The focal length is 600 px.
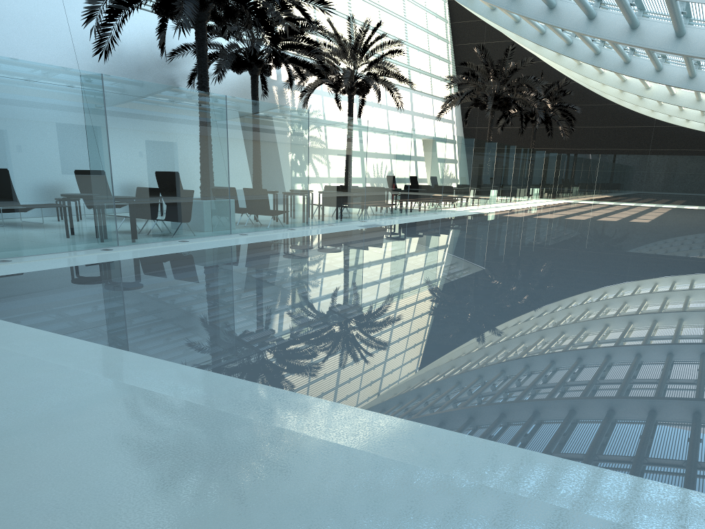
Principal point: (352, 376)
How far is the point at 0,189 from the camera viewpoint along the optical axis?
8331mm

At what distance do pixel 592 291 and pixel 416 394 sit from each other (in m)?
4.82

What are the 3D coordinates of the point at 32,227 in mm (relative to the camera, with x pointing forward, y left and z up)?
(8820, 4709, 2183)

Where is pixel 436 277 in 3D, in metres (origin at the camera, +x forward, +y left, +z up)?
(8.39, -1.17, 1.37)

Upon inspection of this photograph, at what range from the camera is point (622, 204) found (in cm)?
3366

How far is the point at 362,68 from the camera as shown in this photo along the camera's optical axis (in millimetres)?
28782

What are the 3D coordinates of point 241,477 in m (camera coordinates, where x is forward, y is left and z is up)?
(2.74, 0.50, -0.46)

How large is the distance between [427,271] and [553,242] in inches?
223

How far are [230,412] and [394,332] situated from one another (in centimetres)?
234

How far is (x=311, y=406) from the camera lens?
3.68 metres

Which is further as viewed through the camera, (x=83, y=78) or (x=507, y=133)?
(x=507, y=133)

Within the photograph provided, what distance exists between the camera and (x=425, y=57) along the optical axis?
115ft

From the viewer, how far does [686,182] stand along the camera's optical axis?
109 feet

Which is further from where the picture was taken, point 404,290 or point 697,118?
point 697,118

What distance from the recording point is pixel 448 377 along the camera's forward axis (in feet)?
14.2

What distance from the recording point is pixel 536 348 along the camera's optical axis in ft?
16.8

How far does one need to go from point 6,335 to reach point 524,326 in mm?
4610

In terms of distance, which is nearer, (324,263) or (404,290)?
(404,290)

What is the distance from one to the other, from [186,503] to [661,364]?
3.93 metres

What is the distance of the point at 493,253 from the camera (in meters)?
11.2

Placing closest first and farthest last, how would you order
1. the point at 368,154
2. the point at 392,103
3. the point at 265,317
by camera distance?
1. the point at 265,317
2. the point at 368,154
3. the point at 392,103

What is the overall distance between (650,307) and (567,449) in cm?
445

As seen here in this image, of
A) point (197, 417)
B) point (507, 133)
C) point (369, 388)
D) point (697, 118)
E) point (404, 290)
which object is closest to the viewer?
point (197, 417)
